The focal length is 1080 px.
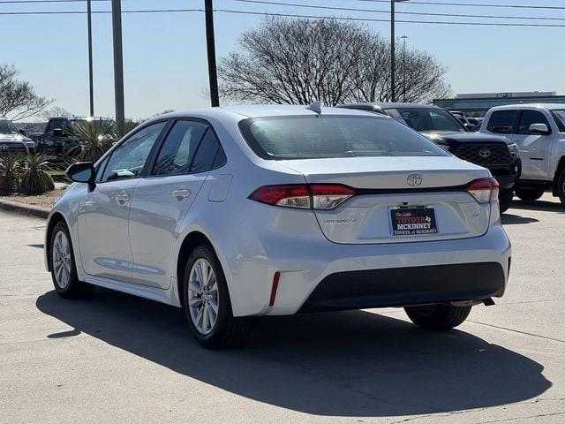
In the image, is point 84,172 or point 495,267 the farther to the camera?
point 84,172

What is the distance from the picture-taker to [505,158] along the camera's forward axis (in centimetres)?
1684

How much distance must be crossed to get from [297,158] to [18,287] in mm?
4086

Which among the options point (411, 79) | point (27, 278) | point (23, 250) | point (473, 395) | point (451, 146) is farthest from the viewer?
point (411, 79)

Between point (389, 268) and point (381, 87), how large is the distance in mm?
55159

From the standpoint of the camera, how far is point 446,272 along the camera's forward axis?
6633mm

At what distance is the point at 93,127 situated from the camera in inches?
825

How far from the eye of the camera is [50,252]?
9508 millimetres

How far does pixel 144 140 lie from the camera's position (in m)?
8.43

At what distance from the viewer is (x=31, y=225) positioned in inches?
635

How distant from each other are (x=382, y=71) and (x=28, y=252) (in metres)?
49.0

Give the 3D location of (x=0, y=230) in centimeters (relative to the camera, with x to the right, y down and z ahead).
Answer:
(-400, 27, 1529)

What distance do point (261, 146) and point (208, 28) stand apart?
14716 millimetres

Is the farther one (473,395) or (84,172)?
(84,172)

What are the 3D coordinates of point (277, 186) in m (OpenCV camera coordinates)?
(-0.03, -0.15, 6.47)

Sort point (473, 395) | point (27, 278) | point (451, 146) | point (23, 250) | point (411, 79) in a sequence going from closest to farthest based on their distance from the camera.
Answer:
1. point (473, 395)
2. point (27, 278)
3. point (23, 250)
4. point (451, 146)
5. point (411, 79)

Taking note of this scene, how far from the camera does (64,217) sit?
917 centimetres

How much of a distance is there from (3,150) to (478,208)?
25.1m

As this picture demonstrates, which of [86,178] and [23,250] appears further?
[23,250]

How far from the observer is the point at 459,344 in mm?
7289

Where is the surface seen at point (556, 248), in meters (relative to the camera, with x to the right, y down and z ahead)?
(3.20, 0.43, 12.58)

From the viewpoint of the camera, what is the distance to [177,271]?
7.32m

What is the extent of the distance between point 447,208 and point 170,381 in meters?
2.01
